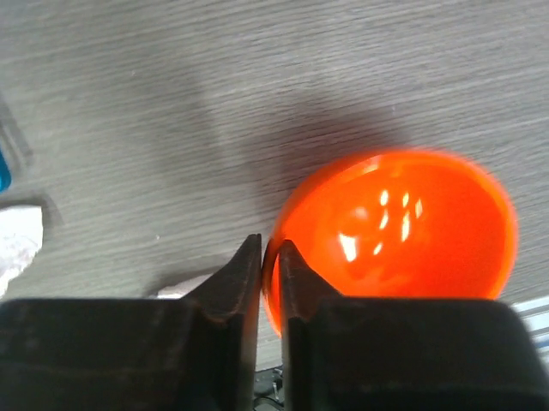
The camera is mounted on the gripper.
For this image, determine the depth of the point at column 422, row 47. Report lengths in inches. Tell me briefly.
Looking through the camera, the point at column 422, row 47 is about 6.3 in away.
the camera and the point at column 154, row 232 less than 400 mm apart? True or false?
True
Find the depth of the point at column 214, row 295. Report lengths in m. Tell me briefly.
Looking through the camera, the point at column 214, row 295 is about 0.083 m away.
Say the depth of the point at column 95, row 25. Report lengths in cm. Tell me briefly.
In this image, the depth of the point at column 95, row 25 is roughly 13.4 cm.
